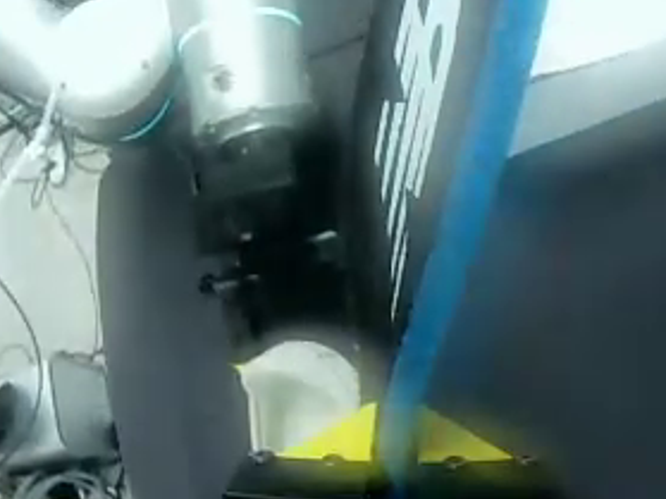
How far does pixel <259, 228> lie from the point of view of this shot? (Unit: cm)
Approx. 35 cm.
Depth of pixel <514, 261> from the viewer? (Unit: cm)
Approx. 38 cm.
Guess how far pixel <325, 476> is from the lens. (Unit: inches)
Approx. 3 in.
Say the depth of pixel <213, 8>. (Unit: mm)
Approx. 325 mm.
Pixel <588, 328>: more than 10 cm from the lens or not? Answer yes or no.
Yes.
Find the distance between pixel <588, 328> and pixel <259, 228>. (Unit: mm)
Approx. 254 mm.
